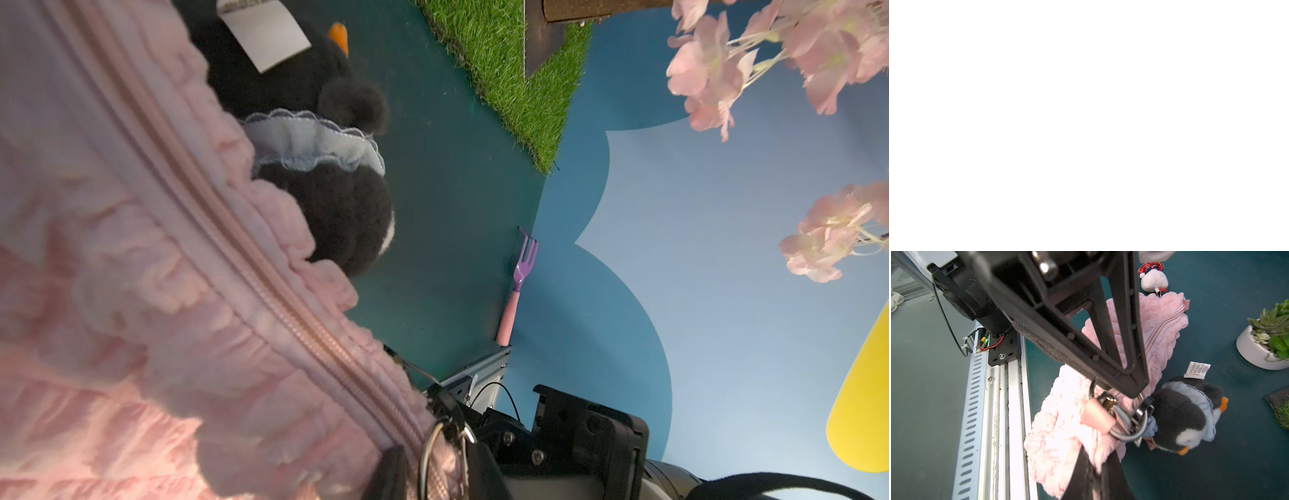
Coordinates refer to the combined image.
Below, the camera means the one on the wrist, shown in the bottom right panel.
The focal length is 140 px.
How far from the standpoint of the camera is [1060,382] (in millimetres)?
155

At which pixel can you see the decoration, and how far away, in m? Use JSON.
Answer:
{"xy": [1180, 420], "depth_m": 0.147}

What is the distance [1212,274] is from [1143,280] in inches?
7.65

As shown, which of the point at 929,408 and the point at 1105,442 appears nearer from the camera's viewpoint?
the point at 1105,442

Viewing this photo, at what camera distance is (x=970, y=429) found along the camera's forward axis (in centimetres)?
26.0

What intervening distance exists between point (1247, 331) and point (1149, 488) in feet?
0.931

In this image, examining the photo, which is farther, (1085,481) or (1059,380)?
(1059,380)

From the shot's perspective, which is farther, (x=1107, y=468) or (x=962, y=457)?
(x=962, y=457)

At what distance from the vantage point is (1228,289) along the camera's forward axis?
337 millimetres

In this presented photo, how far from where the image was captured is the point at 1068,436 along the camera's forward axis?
0.105 meters

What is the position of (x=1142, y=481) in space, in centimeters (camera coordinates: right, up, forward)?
(7.3, -14.5, 19.5)

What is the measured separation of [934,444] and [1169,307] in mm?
446

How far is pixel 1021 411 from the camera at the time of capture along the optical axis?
26.2 centimetres

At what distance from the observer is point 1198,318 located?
309 mm

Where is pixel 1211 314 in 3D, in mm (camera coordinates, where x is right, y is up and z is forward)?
(271, 114, 309)

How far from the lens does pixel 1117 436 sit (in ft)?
0.270

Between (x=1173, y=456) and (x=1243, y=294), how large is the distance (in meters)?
0.385

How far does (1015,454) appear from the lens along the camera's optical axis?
0.230 meters
